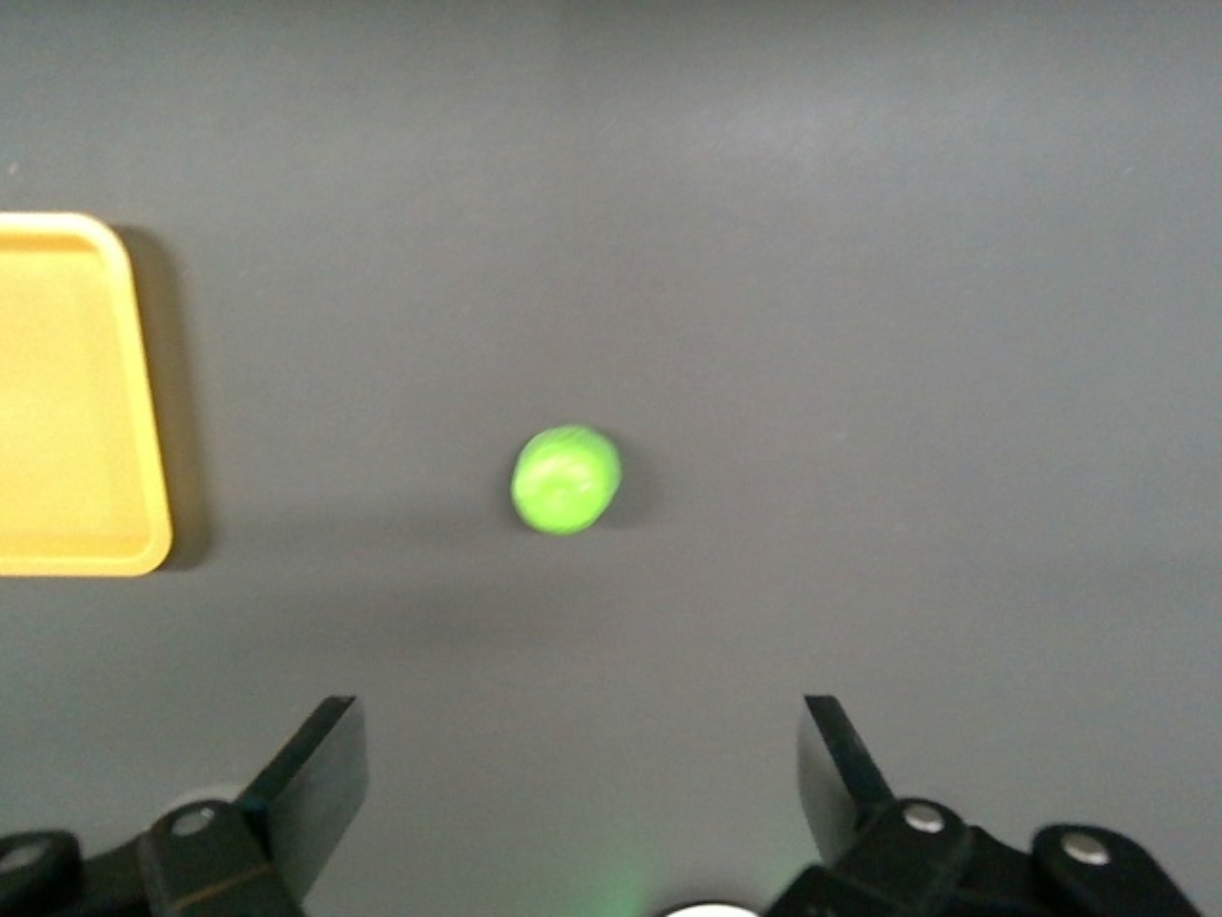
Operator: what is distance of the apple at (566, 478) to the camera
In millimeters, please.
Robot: Looks like 500 millimeters.
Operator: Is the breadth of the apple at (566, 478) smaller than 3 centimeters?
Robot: No
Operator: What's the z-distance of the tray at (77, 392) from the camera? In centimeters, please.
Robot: Looks like 55.8 centimeters.
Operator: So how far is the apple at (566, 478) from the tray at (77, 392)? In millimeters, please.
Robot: Around 387 millimeters, point to point.
